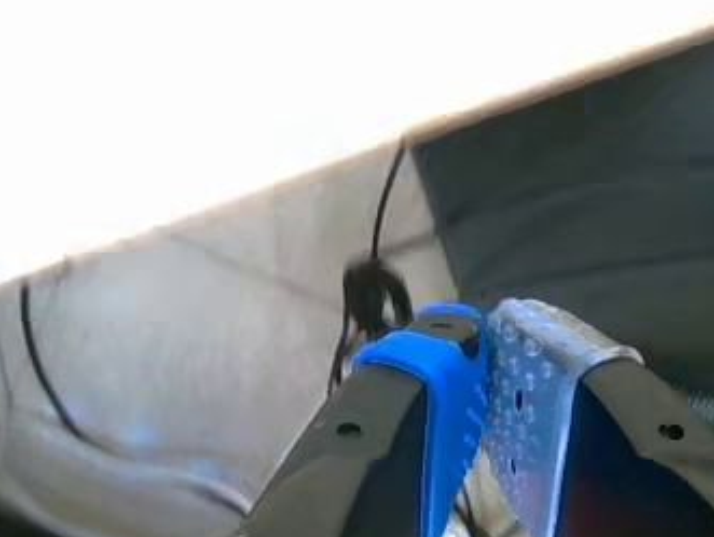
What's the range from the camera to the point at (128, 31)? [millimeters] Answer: It's roughly 128 millimeters from the lens.
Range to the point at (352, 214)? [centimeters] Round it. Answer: I'd say 86 centimeters.
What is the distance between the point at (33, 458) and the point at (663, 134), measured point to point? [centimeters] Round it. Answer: 75 centimeters
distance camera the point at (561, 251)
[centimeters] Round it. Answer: About 36 centimeters.
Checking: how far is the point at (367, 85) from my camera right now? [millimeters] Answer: The point at (367, 85) sits about 127 millimeters away.
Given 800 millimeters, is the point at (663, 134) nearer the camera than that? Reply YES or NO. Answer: YES
